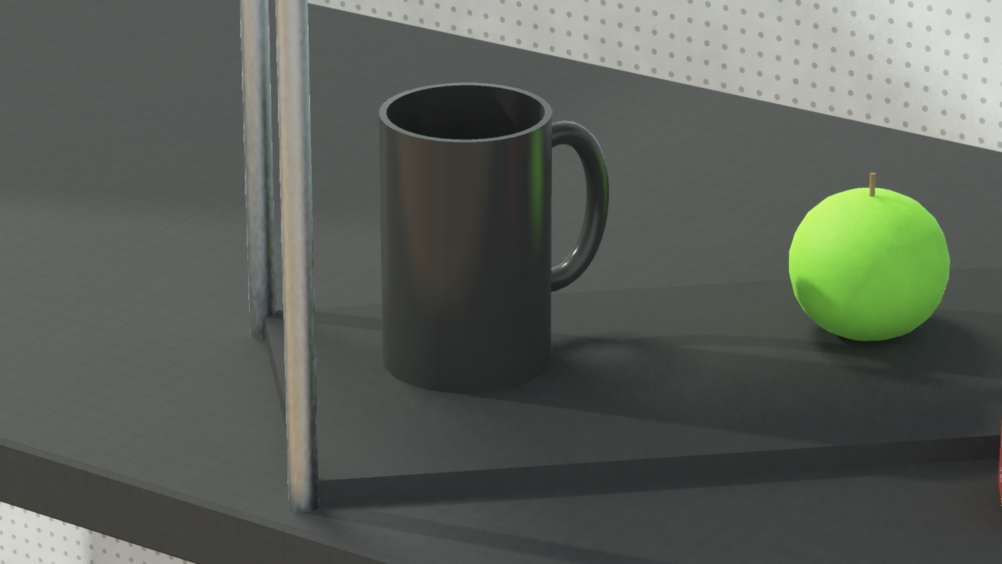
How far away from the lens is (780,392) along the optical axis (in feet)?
5.005

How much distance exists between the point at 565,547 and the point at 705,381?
0.483 feet

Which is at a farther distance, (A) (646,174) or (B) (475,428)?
(A) (646,174)

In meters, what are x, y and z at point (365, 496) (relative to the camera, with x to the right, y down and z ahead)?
(-0.054, 0.085, 1.453)

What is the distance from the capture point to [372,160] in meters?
1.806

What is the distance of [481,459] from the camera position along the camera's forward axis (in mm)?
1466

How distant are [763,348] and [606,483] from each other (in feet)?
0.436

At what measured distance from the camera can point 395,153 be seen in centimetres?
149.8

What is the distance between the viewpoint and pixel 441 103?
5.072 feet

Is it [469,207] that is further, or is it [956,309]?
[956,309]

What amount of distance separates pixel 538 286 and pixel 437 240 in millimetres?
51

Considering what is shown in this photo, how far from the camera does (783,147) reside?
1.822 metres

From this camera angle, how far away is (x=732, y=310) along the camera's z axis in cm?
160.5

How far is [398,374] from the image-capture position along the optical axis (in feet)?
5.043

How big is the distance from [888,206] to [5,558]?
1.195 m

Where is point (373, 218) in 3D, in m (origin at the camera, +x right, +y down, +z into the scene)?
(-0.060, -0.030, 1.735)

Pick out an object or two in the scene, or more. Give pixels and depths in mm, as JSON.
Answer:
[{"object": "mug", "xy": [475, 233], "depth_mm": 1497}]

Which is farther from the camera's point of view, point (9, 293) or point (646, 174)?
point (646, 174)
